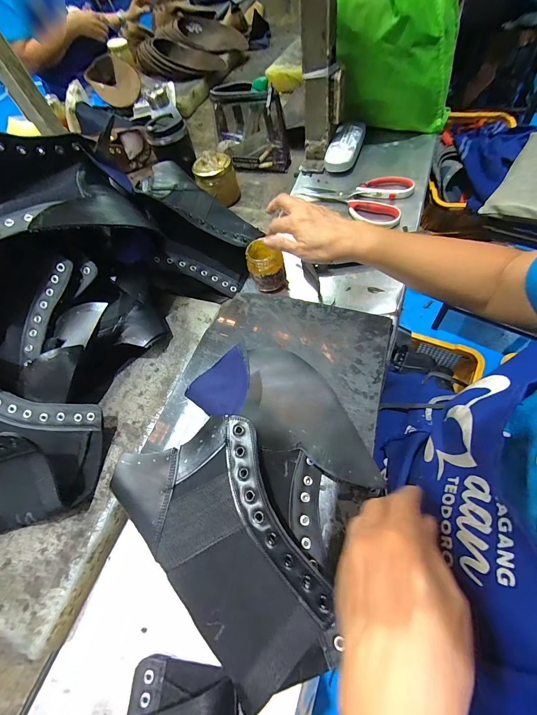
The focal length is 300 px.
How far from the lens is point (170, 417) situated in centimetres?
38.5

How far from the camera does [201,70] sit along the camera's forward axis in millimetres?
920

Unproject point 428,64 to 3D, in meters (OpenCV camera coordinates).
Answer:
(0.301, -0.551, 0.555)

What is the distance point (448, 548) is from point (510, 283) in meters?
0.28

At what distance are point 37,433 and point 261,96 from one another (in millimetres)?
704

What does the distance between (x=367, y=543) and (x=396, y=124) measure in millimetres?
796

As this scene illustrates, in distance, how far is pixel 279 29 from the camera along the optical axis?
124.3 cm

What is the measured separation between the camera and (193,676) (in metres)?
0.30

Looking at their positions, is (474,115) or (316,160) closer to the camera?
(316,160)

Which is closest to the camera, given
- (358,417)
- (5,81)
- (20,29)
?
(358,417)

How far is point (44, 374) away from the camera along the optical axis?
39.1cm

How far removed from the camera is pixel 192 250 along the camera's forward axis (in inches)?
20.25

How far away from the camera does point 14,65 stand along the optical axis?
2.452 ft

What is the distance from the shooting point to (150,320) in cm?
45.4

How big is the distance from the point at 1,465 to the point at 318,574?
356 mm

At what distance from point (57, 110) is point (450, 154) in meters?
1.45

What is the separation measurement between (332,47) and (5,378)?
726 mm

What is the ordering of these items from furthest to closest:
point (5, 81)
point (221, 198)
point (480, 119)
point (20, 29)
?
point (480, 119) > point (20, 29) > point (5, 81) > point (221, 198)

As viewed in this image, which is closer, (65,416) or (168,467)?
(168,467)

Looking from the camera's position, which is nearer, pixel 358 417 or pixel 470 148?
pixel 358 417

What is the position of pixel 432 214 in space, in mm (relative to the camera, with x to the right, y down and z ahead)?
(685, -599, 1244)

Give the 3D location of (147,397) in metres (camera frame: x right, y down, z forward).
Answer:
(-0.168, 0.056, 0.418)

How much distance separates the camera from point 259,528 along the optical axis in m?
0.26
